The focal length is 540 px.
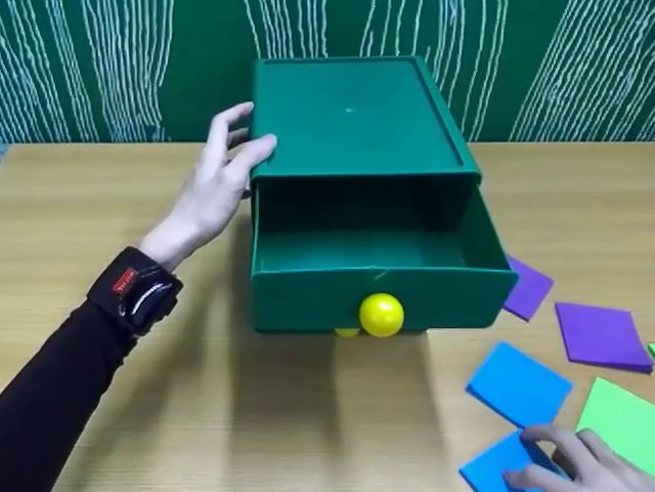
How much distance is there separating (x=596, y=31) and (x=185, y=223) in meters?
0.67

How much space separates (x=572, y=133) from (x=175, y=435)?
2.495ft

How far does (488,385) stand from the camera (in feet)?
1.85

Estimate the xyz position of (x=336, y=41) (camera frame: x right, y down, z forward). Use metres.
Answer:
(0.012, -0.287, 0.753)

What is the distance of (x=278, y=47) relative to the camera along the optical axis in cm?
75.0

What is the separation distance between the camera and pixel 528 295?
2.153 feet

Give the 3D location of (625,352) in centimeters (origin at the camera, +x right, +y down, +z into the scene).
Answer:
(29.9, 10.7, 60.5)

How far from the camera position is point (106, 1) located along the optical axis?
0.68 meters

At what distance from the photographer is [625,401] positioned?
1.858 ft

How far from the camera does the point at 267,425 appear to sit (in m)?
0.52

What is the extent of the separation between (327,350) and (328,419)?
0.07 metres

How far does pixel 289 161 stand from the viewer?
44.6 cm

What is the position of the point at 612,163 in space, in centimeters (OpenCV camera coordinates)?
(40.8, -12.1, 84.1)

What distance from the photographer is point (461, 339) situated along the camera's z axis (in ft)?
2.00

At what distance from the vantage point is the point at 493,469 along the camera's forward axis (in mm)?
511
